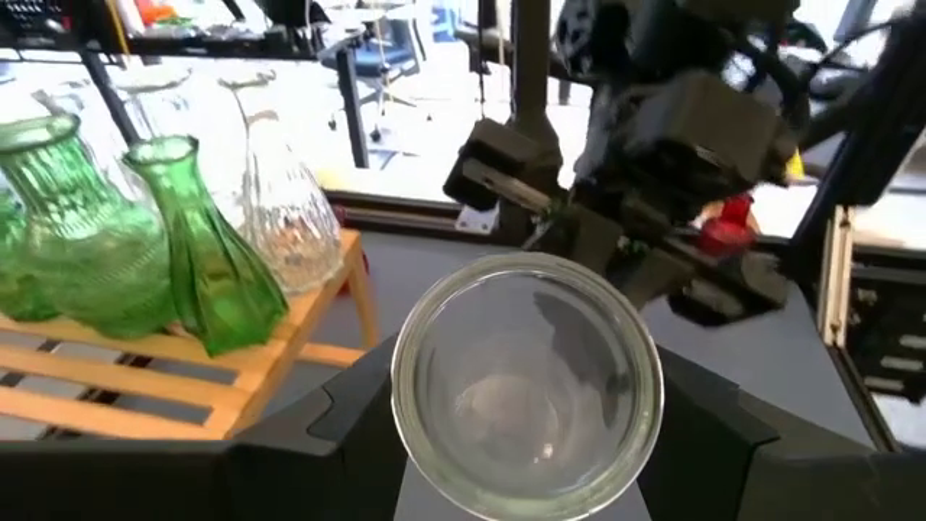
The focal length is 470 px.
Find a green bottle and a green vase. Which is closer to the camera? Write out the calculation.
Green bottle: pixel (23, 303), depth ≈ 30.8 cm
Green vase: pixel (229, 301), depth ≈ 27.6 cm
Comparison: 27.6 < 30.8
Closer: green vase
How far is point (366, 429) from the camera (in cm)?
6.5
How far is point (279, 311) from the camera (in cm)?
31.1
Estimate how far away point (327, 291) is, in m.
0.346
